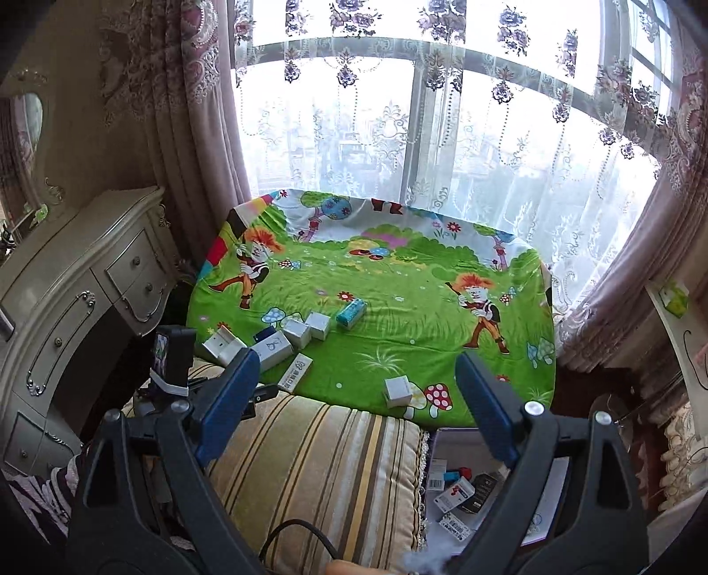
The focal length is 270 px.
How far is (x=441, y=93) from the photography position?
0.633m

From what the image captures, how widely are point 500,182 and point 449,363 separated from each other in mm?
612

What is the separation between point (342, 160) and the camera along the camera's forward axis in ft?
2.840

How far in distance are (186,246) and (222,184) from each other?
30.4cm

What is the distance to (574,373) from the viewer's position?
3.438ft

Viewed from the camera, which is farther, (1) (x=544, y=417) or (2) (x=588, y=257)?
(2) (x=588, y=257)

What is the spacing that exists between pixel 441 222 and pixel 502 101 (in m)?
0.441

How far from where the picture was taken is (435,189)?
2.736 ft

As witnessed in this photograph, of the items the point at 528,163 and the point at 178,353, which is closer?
the point at 178,353

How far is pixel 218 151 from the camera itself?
2.213 feet

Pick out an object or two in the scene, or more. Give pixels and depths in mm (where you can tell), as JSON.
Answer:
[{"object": "small white box", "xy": [397, 389], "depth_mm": 426}, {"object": "striped cushion", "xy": [319, 465], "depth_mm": 282}, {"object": "cream dresser", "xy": [89, 288]}, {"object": "open purple box", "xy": [436, 449]}]

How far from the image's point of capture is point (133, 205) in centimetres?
59.0

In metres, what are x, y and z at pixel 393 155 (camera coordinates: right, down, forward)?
(0.117, -0.397, 0.846)

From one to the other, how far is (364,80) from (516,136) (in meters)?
0.490

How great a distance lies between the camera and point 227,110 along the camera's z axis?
657mm

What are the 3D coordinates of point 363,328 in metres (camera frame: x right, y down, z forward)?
(0.009, 0.114, 0.568)

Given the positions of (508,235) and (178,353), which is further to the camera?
(508,235)

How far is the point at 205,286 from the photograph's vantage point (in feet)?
1.861
